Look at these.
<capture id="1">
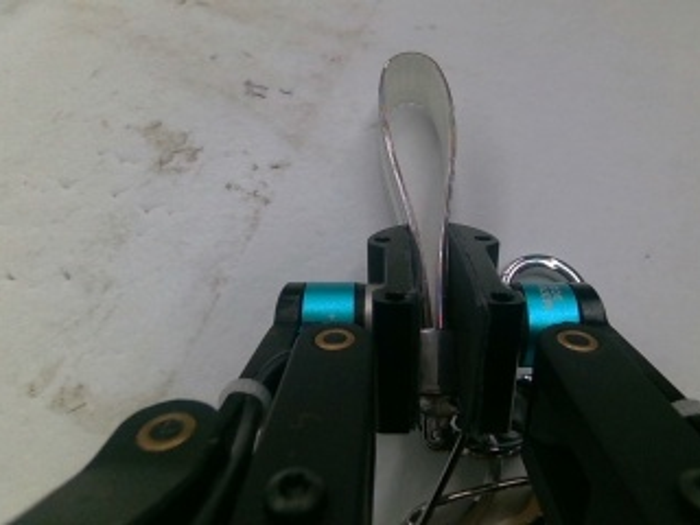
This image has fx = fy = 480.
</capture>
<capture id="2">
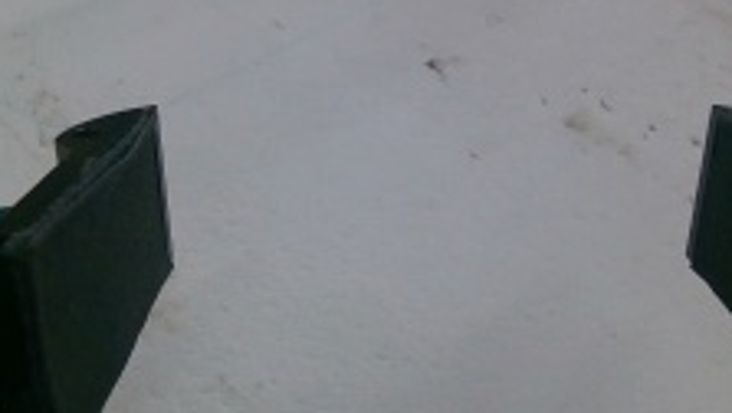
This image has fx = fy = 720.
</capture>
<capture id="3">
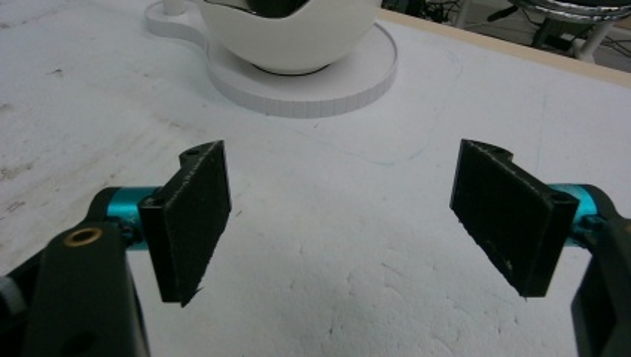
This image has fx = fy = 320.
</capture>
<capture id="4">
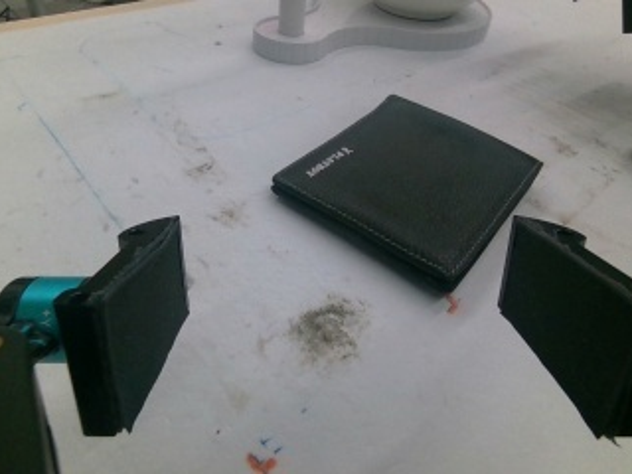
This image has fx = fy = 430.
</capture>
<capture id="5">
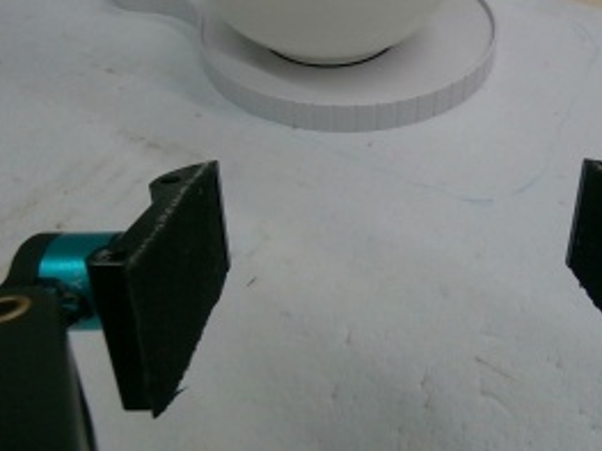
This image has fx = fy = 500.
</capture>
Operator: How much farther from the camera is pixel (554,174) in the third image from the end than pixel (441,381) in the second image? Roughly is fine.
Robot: 0.04 m.
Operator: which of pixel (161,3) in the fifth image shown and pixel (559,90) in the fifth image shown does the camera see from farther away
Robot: Pixel (161,3) in the fifth image shown.
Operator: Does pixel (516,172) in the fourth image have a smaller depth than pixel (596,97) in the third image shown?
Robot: Yep.
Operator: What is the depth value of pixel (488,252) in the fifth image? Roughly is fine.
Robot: 0.18 m.
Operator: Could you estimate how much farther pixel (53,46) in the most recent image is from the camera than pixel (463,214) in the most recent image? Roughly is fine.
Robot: 0.11 m.
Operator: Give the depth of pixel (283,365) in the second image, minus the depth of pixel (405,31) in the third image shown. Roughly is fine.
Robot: -0.17 m.
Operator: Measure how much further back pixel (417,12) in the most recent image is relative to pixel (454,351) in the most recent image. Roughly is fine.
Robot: 0.05 m.
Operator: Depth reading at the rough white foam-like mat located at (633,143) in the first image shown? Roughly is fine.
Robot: 0.13 m.
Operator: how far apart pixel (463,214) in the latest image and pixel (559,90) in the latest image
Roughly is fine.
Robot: 0.11 m.
